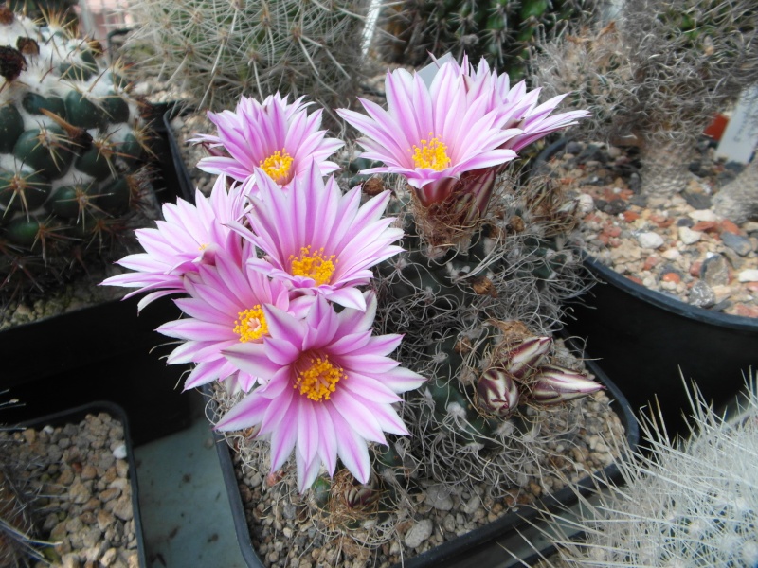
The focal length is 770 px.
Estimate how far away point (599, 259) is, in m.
0.252
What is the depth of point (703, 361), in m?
0.239
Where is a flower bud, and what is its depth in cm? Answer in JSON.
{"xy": [561, 385], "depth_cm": 16.1}
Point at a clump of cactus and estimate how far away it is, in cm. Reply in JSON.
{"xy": [377, 296], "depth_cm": 17.2}
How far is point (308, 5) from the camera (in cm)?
26.3
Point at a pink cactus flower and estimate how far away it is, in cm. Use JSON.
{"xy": [320, 389], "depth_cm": 14.2}
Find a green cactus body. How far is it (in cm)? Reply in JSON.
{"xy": [481, 327], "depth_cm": 17.9}
